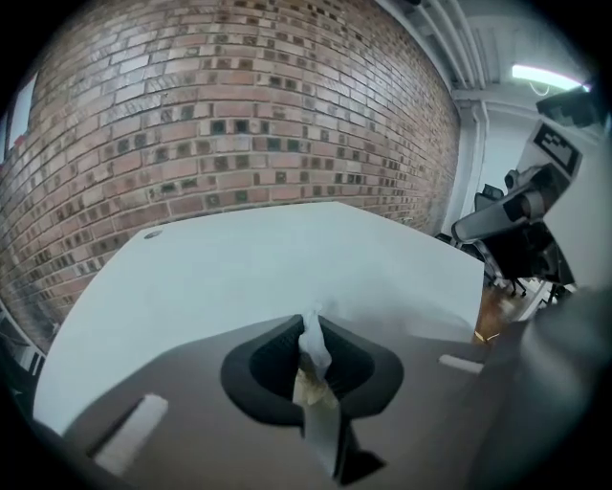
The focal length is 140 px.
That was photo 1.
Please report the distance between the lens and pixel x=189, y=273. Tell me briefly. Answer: From where the picture was taken, pixel x=189, y=273 is about 7 inches away.
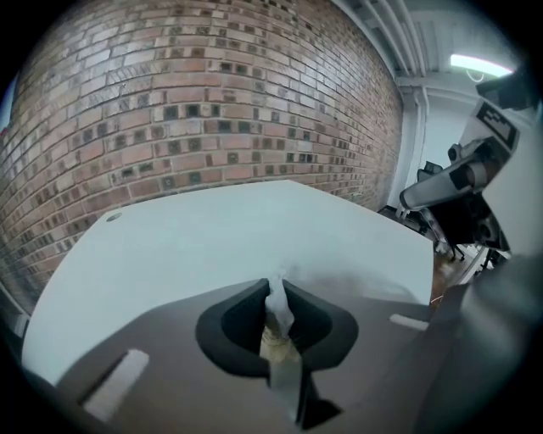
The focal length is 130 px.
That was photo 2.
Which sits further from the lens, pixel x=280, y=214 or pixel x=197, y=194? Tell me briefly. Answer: Of pixel x=197, y=194 and pixel x=280, y=214, the one with the larger depth is pixel x=197, y=194.
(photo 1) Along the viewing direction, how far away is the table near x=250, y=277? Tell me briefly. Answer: The table near x=250, y=277 lies at roughly 8 inches from the camera.
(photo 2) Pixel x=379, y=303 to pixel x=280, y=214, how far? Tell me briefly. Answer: Pixel x=379, y=303 and pixel x=280, y=214 are 10 inches apart.
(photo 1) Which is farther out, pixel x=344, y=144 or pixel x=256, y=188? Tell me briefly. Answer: Of pixel x=344, y=144 and pixel x=256, y=188, the one with the larger depth is pixel x=344, y=144.
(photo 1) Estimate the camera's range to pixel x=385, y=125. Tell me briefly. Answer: The depth of pixel x=385, y=125 is 25 inches.
